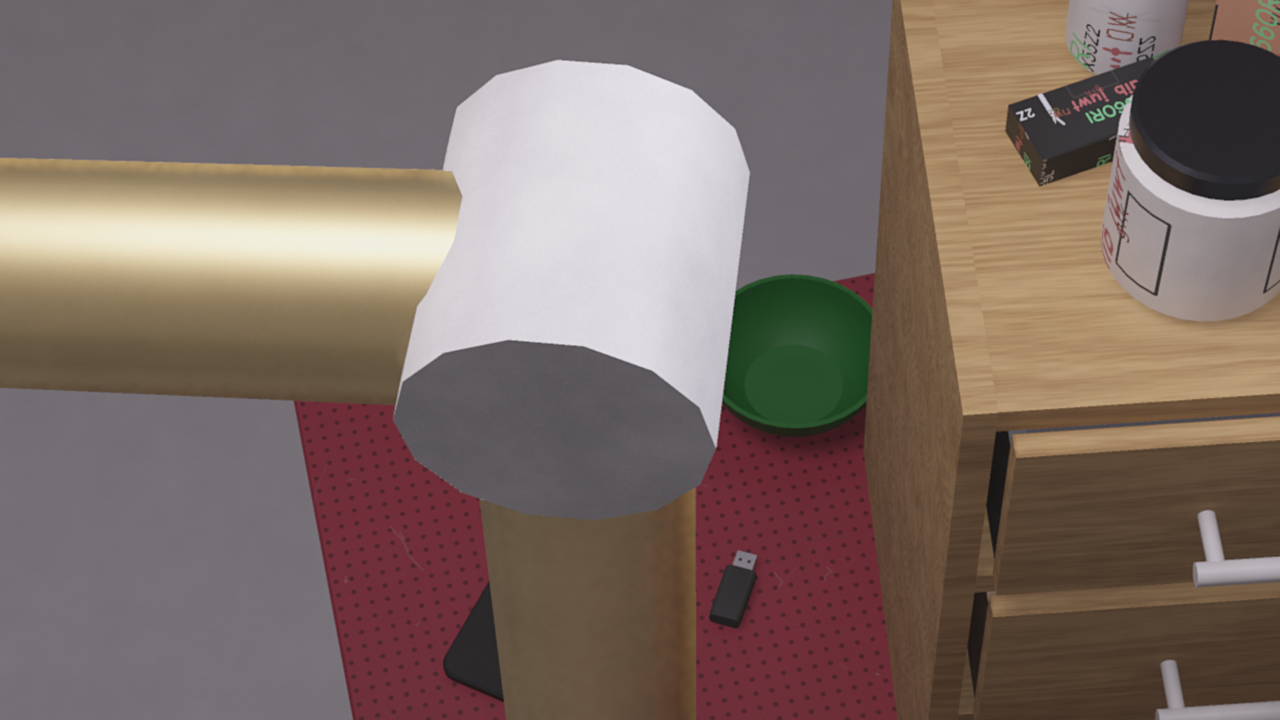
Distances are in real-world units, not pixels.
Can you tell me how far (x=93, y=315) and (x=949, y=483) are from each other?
1.595 feet

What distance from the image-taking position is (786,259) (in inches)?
102.57

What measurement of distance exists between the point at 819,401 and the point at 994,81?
0.441 metres

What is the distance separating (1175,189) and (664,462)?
0.364m

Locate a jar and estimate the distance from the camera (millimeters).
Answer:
(1198, 183), 1151 millimeters

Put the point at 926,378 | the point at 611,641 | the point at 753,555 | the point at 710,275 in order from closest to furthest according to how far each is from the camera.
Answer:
the point at 710,275 → the point at 611,641 → the point at 926,378 → the point at 753,555

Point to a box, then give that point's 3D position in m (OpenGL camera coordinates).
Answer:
(1072, 123), at (0.193, 0.105, -1.265)

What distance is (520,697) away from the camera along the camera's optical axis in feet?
3.550

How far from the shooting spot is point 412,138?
270.0cm

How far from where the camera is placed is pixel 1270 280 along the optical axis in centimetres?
120.9

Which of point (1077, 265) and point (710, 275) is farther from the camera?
point (1077, 265)

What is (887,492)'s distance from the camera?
156.6cm

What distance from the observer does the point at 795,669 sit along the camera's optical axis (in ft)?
5.306

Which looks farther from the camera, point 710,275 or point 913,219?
point 913,219

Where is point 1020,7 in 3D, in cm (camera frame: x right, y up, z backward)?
(17.9, 16.5, -133.2)

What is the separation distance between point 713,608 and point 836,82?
1177 mm

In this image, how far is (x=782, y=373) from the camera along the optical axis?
5.673 ft

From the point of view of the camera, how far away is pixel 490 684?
1.608 m

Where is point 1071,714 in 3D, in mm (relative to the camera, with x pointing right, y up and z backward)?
(214, -176, -1409)
